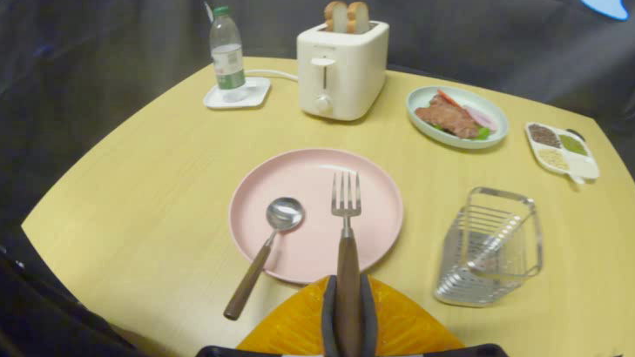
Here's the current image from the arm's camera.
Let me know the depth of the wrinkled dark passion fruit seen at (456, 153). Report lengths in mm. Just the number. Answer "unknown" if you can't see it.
unknown

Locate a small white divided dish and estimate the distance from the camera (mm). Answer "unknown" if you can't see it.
(562, 150), 393 millimeters

